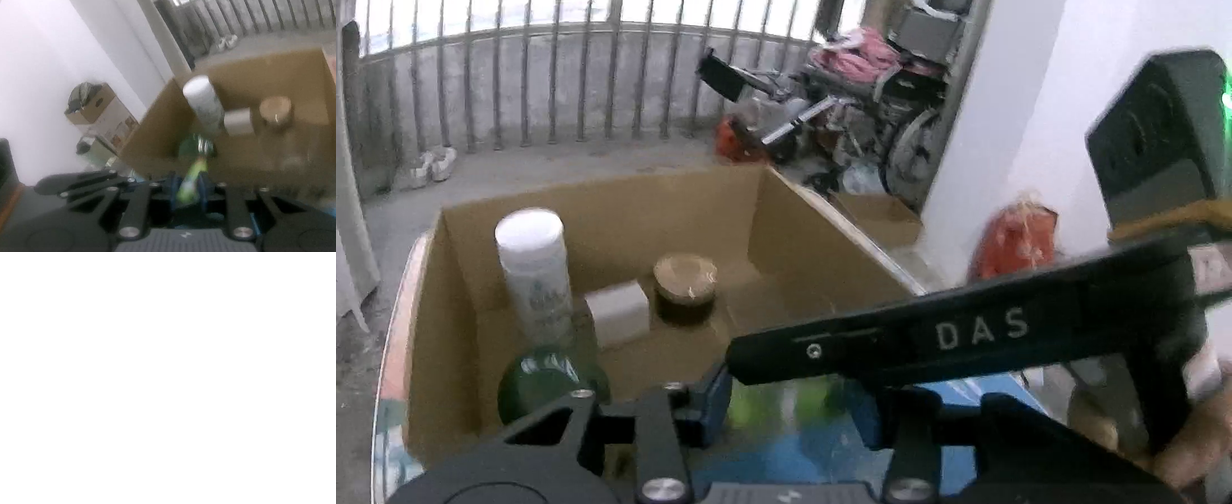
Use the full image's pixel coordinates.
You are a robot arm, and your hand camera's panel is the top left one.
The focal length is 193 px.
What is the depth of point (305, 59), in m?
0.274
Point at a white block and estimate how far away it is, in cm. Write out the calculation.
Pixel: (236, 123)
Edges: (235, 110), (240, 135)
Size in the image = √((240 − 235)² + (135 − 110)²) = 25 px
True size ≈ 4.8 cm
Distance from the camera = focal length × true size ÷ size in the image = 193 × 4.8 ÷ 25 = 37.1 cm
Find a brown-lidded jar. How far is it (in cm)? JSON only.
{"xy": [275, 113], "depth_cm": 30.3}
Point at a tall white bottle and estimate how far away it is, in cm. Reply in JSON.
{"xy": [204, 101], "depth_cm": 34.6}
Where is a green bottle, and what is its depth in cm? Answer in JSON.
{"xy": [196, 146], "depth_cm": 32.8}
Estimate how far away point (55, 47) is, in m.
1.242
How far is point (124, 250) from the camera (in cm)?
4.9
